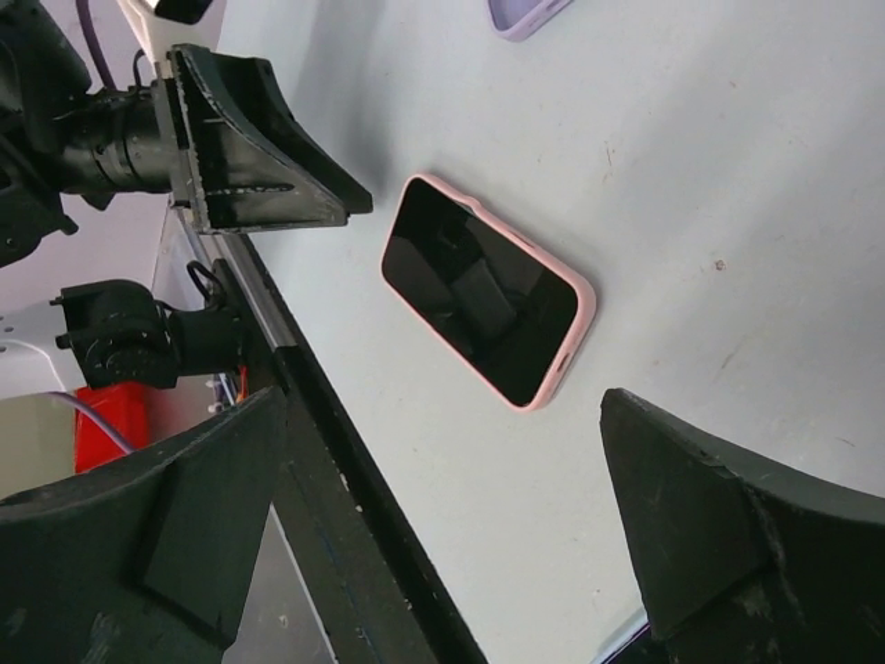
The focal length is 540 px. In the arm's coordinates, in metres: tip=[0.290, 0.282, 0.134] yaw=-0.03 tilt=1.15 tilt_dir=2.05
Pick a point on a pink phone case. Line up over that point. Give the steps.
Pink phone case: pixel (582, 287)
Where the gripper would land: (653, 379)
Error right in the picture ~ -0.029 m
Error up in the picture ~ 0.041 m
Picture right, in the arm's axes = (cos(yaw), sin(yaw)) = (cos(-0.03), sin(-0.03)) = (1.000, -0.030)
Picture up, in the arm's axes = (-sin(yaw), cos(yaw)) = (0.030, 1.000)
Move = error right * picture right + error up * picture up = -0.029 * (1.000, -0.030) + 0.041 * (0.030, 1.000) = (-0.028, 0.042) m
Goal = tip + move = (0.290, 0.282) + (-0.028, 0.042) = (0.262, 0.324) m
Distance to move = sqrt((-0.028)**2 + 0.042**2) = 0.050 m
Lined up already (within 0.02 m)? 0.050 >= 0.02, so no
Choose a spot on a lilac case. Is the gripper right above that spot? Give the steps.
Lilac case: pixel (517, 20)
Where the gripper would land: (653, 379)
Error right in the picture ~ -0.062 m
Error up in the picture ~ 0.180 m
Picture right, in the arm's axes = (cos(yaw), sin(yaw)) = (cos(-0.03), sin(-0.03)) = (1.000, -0.030)
Picture up, in the arm's axes = (-sin(yaw), cos(yaw)) = (0.030, 1.000)
Move = error right * picture right + error up * picture up = -0.062 * (1.000, -0.030) + 0.180 * (0.030, 1.000) = (-0.057, 0.182) m
Goal = tip + move = (0.290, 0.282) + (-0.057, 0.182) = (0.233, 0.464) m
Distance to move = sqrt((-0.057)**2 + 0.182**2) = 0.191 m
Lined up (within 0.02 m)? 0.191 >= 0.02, so no
